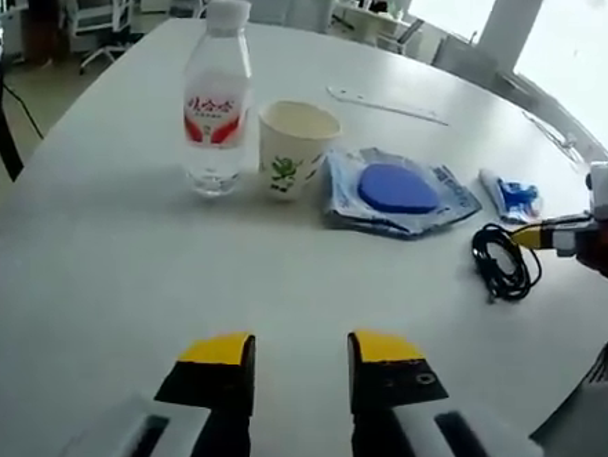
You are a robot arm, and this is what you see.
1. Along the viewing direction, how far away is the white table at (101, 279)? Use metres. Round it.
0.18 m
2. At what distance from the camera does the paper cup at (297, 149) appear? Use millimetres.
244 mm
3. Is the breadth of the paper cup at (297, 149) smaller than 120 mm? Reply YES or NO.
YES
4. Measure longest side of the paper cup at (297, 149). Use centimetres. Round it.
9 cm
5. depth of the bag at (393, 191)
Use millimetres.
324 mm
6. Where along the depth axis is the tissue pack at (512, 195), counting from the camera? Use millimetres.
389 mm
